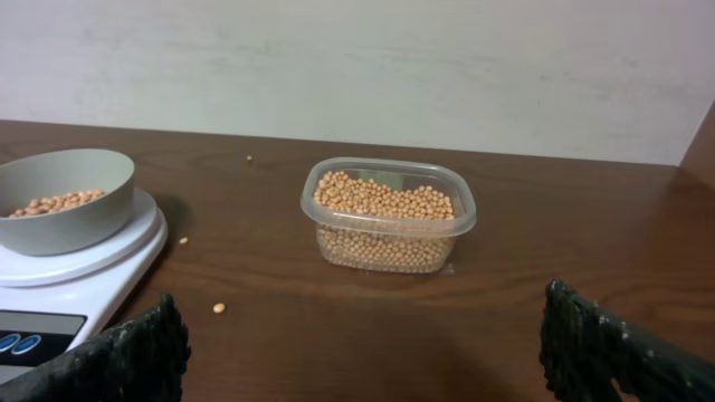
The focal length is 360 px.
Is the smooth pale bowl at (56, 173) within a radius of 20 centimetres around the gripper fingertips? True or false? false
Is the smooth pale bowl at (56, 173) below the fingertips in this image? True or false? false
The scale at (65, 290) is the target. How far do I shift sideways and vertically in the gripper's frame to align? left 22.5 centimetres / down 10.9 centimetres
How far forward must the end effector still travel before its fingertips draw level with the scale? 15.0 centimetres
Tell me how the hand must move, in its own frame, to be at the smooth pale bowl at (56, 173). left 28.3 centimetres / down 4.7 centimetres / forward 24.4 centimetres
